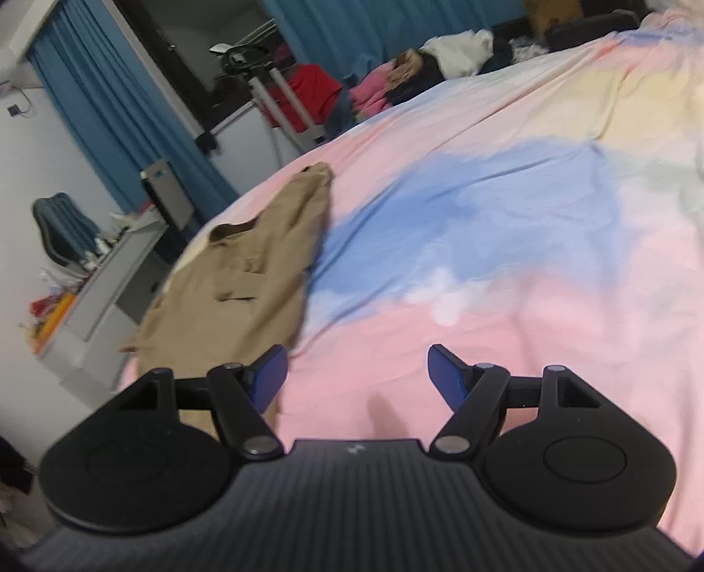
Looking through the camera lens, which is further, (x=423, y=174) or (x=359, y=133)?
(x=359, y=133)

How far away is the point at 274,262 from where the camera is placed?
1.346 ft

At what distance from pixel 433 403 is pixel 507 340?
69 mm

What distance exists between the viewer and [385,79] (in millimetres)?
1262

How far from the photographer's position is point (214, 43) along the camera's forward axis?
1.446 meters

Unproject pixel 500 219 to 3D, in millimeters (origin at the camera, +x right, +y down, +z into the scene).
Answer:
(143, -53, 304)

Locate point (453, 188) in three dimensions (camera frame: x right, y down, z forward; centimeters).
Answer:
(11.8, -10.1, 37.9)

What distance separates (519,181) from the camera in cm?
32.9

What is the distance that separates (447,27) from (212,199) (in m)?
1.595

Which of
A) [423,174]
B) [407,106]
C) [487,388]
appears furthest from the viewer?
[407,106]

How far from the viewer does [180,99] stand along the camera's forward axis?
5.089 ft

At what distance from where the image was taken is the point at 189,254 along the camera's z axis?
71.0cm

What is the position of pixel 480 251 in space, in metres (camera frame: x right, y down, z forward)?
(0.115, -0.019, 0.290)

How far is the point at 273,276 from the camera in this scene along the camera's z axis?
0.390m

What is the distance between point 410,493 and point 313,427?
22.2cm

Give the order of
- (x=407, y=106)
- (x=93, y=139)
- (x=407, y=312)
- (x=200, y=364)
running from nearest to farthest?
(x=407, y=312), (x=200, y=364), (x=407, y=106), (x=93, y=139)

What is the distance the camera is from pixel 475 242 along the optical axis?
0.301 meters

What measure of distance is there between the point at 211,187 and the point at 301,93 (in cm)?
81.6

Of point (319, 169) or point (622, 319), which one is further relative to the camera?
point (319, 169)

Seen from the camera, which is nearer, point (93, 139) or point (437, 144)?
point (437, 144)

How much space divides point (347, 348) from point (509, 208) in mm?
213

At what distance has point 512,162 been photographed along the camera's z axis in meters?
0.358

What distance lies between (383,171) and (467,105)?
21.1 centimetres
